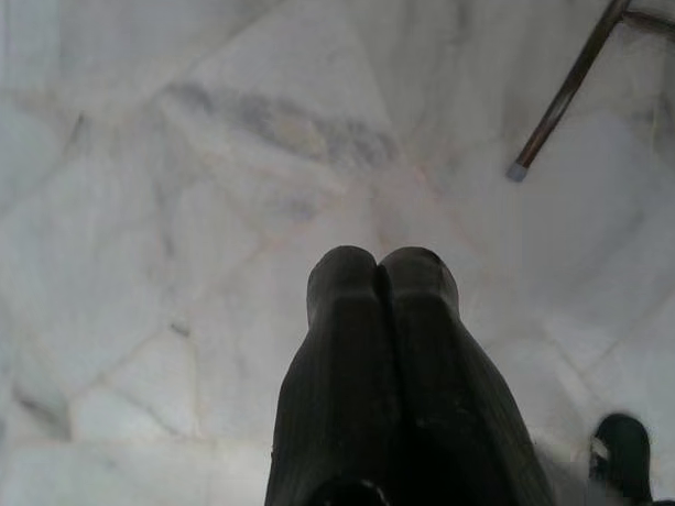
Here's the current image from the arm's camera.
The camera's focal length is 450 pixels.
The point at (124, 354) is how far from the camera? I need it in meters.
0.666m
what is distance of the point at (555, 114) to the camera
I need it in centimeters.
55.7cm
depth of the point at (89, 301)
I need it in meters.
0.680m
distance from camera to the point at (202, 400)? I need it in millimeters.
649mm
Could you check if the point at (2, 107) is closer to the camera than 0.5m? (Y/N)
N
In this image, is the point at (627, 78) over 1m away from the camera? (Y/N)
N
